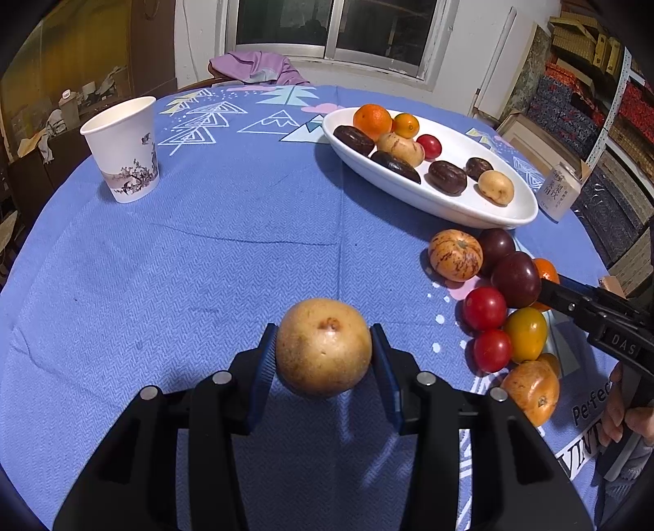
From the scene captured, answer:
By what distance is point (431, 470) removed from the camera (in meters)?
0.040

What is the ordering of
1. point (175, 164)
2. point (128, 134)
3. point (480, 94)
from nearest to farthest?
point (128, 134)
point (175, 164)
point (480, 94)

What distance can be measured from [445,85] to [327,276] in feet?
4.926

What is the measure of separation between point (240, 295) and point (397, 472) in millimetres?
130

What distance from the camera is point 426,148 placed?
9.84 inches

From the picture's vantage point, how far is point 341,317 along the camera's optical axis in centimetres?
10.3

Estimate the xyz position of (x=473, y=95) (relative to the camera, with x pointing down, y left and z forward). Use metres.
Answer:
(-1.025, -0.885, 1.014)

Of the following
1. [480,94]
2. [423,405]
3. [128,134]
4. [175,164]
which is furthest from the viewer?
[480,94]

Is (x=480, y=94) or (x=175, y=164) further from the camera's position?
(x=480, y=94)

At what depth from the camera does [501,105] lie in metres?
0.997

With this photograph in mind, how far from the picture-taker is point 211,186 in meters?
0.196

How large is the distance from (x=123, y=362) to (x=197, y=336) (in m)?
0.051

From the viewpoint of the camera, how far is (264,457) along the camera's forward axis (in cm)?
9.0

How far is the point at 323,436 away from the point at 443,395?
65 mm

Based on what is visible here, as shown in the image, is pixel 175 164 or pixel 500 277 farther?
pixel 175 164

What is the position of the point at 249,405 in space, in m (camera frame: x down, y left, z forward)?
(0.041, 0.022, 0.065)

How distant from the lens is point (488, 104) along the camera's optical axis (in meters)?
1.023

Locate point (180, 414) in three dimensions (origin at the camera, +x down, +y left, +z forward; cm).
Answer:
(4.7, 4.6, 6.1)

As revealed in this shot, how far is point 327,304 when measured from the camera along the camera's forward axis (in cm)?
10.9

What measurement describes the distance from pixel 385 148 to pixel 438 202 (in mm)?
82

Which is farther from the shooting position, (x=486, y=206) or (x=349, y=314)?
(x=486, y=206)

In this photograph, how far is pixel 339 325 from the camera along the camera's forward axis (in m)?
0.100

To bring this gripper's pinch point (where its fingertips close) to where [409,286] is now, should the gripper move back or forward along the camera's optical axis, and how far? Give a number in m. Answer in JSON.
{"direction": "forward", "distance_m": 0.029}

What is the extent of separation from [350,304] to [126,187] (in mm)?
211

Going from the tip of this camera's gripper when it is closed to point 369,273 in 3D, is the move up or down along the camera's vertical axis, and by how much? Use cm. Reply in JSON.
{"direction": "up", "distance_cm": 3.2}

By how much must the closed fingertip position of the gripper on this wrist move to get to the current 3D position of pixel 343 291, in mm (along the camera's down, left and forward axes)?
(-21, -13, 20)

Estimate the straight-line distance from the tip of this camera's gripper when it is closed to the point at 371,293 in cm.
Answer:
4.2
